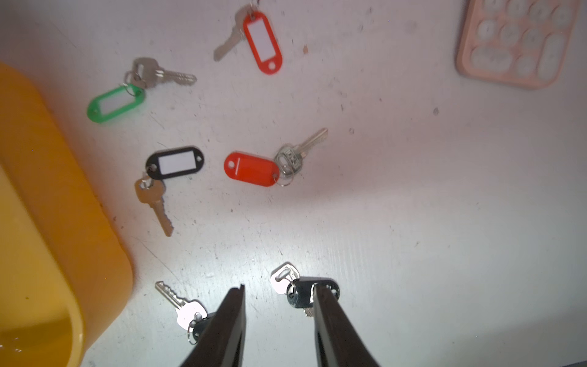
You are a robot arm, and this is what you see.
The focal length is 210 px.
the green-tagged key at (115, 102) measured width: 0.021 meters
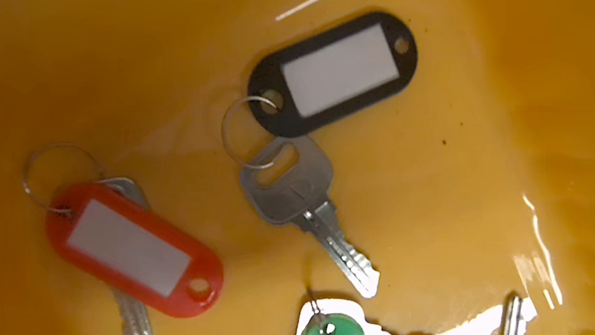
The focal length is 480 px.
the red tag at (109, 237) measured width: 0.022 meters
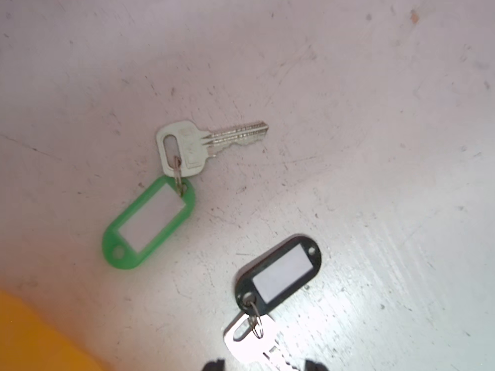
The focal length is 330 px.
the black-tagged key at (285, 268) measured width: 0.024 meters
